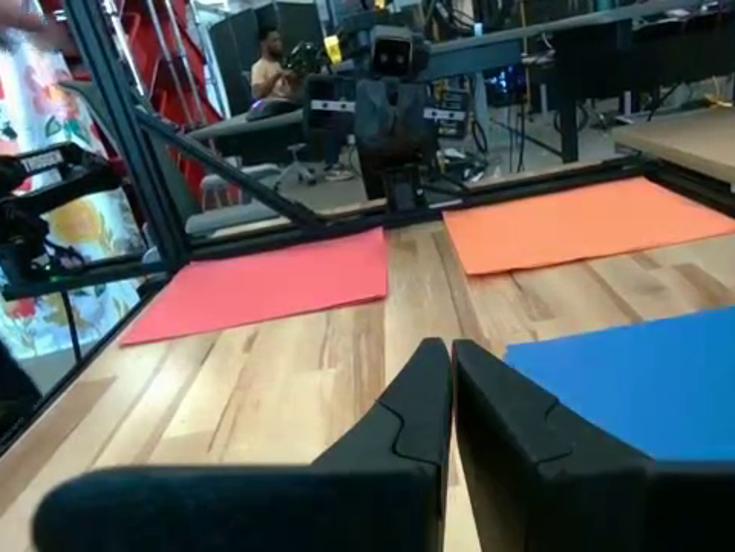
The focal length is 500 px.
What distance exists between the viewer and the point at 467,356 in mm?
92

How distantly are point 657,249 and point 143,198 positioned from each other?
0.679 m

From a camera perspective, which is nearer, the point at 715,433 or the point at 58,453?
the point at 715,433

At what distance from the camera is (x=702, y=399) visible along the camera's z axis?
0.983ft

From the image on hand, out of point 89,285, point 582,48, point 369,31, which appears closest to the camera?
point 369,31

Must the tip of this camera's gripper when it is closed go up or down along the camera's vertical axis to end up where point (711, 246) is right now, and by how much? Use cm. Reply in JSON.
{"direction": "up", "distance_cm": 5.0}

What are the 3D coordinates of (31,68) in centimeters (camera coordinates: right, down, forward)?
(-133.6, -83.0, 210.7)

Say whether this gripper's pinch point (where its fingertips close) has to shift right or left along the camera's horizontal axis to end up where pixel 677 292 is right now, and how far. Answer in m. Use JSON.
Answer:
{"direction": "right", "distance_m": 0.255}

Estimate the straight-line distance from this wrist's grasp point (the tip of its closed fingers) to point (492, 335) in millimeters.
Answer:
332

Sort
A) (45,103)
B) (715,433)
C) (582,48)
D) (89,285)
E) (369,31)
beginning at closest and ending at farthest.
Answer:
(715,433) < (369,31) < (89,285) < (582,48) < (45,103)

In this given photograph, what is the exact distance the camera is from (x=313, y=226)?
2.516ft

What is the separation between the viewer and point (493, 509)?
74 millimetres

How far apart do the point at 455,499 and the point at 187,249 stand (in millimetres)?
632

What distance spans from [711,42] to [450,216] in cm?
88.5

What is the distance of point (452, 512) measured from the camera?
27.7cm

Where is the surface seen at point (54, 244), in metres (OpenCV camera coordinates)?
(-0.503, -0.051, 0.848)

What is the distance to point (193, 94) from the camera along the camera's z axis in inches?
111.86

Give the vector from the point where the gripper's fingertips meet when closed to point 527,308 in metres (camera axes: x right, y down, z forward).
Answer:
(0.128, 0.012, 0.345)

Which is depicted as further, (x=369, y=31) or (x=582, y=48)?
(x=582, y=48)

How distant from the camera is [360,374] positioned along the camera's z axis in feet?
1.377

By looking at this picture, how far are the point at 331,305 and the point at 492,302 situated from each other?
0.177m

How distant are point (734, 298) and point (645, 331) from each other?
93 mm

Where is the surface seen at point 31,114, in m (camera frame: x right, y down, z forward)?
(-1.373, -0.664, 2.164)

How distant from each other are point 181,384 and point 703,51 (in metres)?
1.291

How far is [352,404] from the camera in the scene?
385mm

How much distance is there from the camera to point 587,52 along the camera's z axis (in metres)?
1.130

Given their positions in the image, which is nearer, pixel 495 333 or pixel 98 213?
pixel 495 333
